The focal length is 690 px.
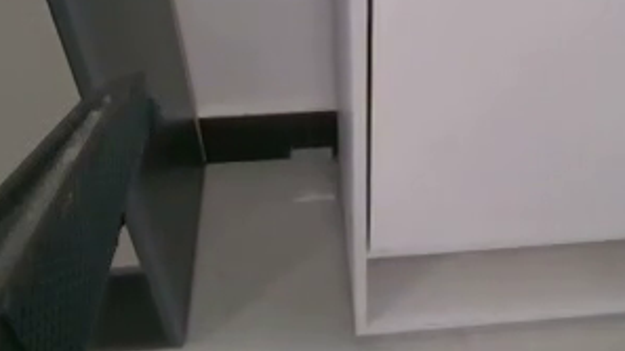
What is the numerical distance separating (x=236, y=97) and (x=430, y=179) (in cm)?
33.7

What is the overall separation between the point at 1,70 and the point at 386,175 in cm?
27.3

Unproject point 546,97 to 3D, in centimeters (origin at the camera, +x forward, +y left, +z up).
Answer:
(47.6, -16.7, 5.5)

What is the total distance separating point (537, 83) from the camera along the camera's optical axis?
1.527 ft

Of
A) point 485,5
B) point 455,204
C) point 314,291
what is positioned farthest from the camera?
point 314,291

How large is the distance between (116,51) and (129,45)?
0.034 meters

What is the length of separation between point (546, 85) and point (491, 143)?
0.063 metres

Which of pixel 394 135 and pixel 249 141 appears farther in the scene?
pixel 249 141

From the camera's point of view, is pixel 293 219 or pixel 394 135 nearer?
pixel 394 135

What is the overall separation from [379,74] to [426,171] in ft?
0.345

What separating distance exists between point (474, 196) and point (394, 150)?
3.62 inches

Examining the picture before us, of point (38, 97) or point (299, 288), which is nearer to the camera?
point (38, 97)

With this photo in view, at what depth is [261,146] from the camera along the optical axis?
0.850 meters

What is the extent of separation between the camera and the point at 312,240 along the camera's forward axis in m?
0.774

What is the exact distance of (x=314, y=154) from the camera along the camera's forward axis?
0.853 metres

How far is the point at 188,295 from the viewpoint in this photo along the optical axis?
71.1 cm

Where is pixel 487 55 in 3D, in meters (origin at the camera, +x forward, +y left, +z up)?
(0.444, -0.116, 0.080)

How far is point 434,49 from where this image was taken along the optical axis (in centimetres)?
43.8

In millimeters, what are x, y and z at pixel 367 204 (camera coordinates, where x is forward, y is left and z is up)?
(548, -44, -23)

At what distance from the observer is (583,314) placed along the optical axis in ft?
2.268

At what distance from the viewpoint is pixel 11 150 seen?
48.3 cm

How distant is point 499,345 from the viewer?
68.0 centimetres

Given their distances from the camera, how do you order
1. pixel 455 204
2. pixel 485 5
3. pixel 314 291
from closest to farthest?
pixel 485 5 < pixel 455 204 < pixel 314 291
